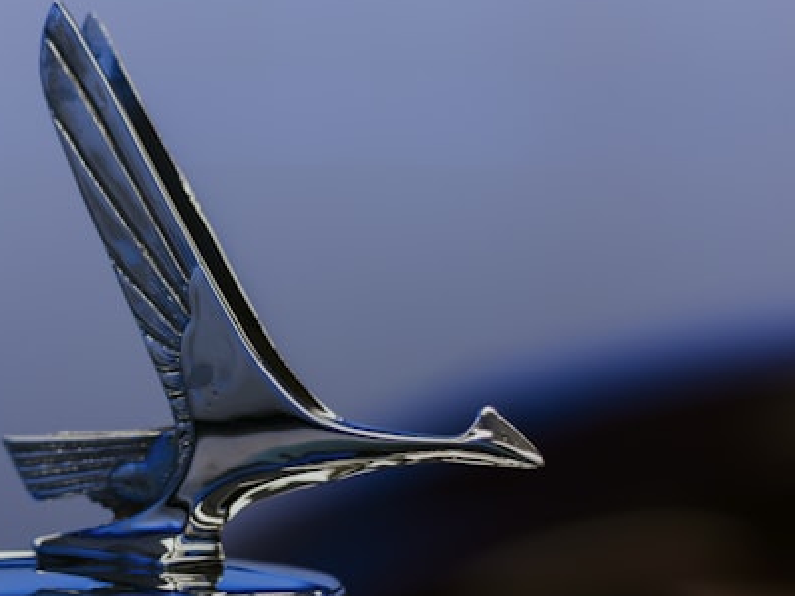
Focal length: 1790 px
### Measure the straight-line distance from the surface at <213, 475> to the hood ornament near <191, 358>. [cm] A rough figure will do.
2 cm

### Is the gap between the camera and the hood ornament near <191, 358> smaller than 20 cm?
no

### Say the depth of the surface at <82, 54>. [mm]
348 mm

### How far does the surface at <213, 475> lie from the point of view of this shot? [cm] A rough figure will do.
34 cm

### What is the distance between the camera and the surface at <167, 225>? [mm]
347 mm

